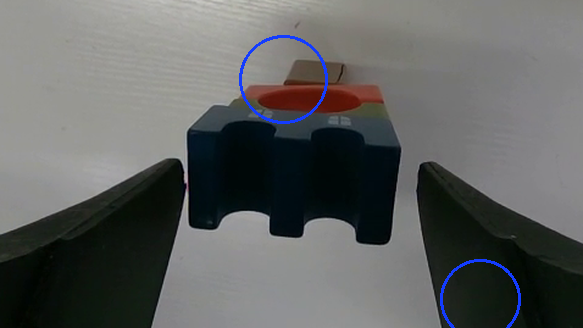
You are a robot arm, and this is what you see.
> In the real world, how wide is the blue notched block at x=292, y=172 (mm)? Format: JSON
{"result_mm": 38}
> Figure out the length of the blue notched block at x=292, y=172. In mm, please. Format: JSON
{"result_mm": 60}
